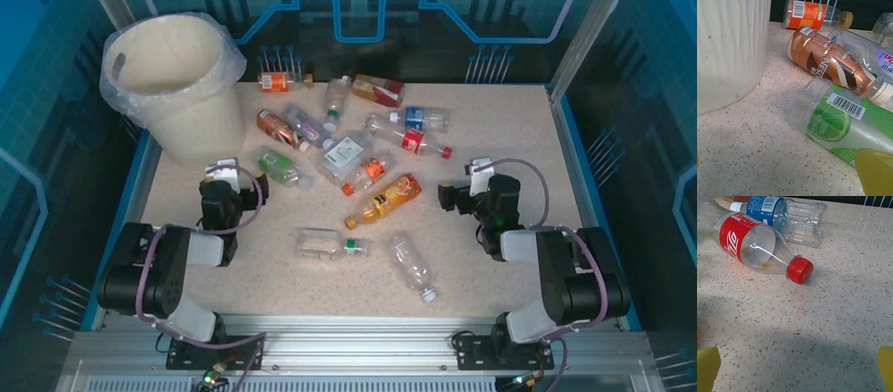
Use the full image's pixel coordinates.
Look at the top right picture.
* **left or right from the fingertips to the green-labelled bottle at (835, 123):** Right.
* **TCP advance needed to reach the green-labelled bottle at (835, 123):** 0.053 metres.
